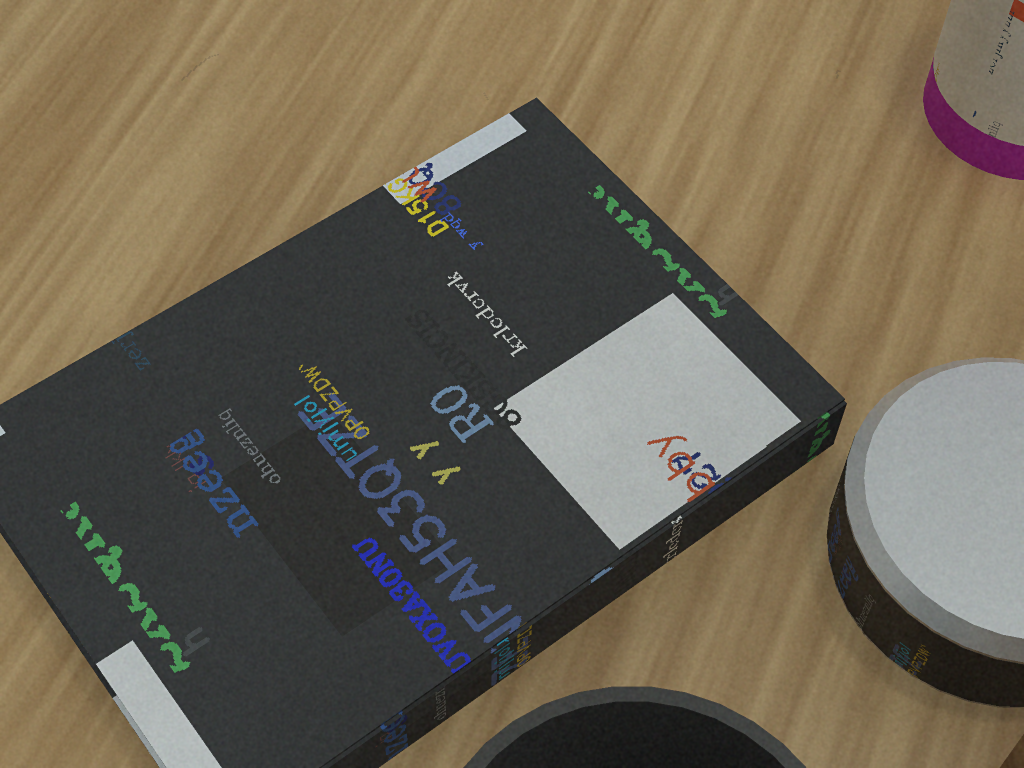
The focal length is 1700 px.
[INFO] depth to the spot at pixel (366, 433): 17.1in
[INFO] range the spot at pixel (969, 627) to the spot at pixel (366, 433): 6.1in
[INFO] the spot at pixel (419, 570) depth estimate: 16.3in
[INFO] estimated depth of the spot at pixel (707, 36): 21.3in
